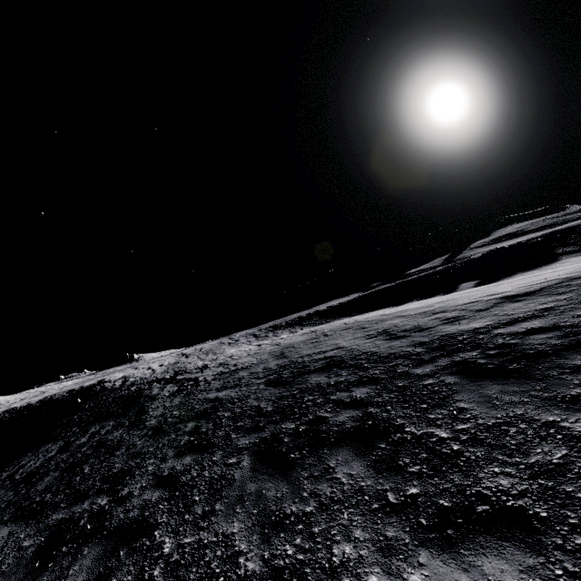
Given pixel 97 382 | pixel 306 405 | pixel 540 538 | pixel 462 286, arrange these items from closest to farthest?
pixel 540 538
pixel 306 405
pixel 462 286
pixel 97 382

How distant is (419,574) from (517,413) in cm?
256

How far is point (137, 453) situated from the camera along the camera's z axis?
7852 millimetres

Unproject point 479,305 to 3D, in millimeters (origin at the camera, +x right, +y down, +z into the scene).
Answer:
(6449, 510, 9898)

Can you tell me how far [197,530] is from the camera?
4.11 metres

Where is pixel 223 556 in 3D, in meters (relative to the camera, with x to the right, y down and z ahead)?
(-0.81, 3.21, 3.51)

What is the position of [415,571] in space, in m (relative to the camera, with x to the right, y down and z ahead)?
(1.09, 2.46, 2.54)

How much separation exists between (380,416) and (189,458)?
14.0 feet

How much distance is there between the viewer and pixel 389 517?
3148mm

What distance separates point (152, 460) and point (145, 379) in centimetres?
1352

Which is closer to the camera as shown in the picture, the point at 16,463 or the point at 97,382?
the point at 16,463

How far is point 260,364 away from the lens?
1336 centimetres

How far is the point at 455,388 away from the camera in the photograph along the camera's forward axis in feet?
16.8

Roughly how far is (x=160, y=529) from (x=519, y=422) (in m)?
5.37

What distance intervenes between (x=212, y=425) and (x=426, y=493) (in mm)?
5928

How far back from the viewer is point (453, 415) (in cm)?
443

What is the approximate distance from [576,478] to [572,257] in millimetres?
22443

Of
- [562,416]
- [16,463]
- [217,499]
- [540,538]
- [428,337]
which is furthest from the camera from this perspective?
[16,463]

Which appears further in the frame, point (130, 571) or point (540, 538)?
point (130, 571)

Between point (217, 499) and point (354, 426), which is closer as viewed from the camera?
point (217, 499)

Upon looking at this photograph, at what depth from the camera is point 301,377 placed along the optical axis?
352 inches

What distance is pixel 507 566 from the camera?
7.59 ft

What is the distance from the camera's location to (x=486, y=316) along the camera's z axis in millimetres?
8344
